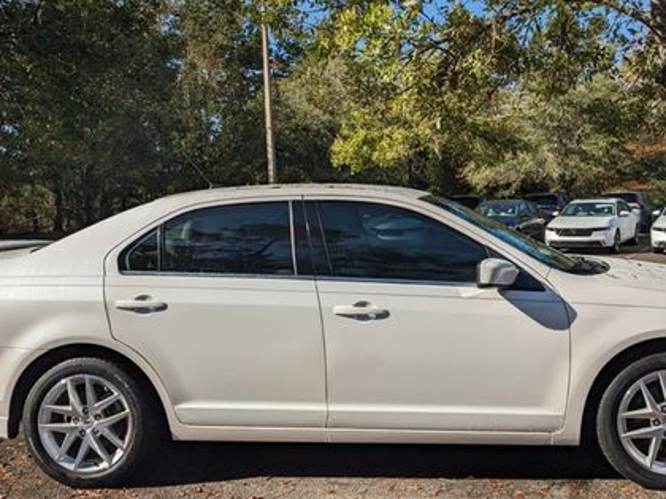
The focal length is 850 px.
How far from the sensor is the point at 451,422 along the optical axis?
4.30 meters

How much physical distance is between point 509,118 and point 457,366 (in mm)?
24305

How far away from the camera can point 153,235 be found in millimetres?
4723

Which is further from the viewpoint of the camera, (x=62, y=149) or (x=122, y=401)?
(x=62, y=149)

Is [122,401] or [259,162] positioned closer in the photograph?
[122,401]

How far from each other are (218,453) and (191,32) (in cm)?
3385

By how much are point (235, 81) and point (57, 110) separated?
21663 mm

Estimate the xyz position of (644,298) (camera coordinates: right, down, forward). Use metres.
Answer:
(1.58, 0.25, 4.22)

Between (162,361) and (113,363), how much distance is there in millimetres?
283

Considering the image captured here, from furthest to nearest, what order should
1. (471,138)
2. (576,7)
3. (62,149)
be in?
(62,149)
(471,138)
(576,7)

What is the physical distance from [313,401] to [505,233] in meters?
1.41

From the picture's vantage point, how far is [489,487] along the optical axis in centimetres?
436

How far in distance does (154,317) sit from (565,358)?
2.13 metres

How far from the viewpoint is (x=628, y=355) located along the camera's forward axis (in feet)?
13.9

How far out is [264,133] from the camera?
110 feet

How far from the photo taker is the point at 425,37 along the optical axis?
8194 mm

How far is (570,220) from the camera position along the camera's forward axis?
20940 millimetres

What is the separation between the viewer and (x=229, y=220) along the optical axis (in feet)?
15.5

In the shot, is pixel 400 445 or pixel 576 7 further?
pixel 576 7

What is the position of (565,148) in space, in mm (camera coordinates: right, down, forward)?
(9677, -4228, 34713)

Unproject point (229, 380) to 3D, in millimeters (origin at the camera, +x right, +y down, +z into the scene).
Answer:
(-539, 686, 4495)

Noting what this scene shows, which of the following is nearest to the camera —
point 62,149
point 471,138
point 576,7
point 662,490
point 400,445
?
point 662,490

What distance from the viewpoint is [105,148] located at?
99.8 feet
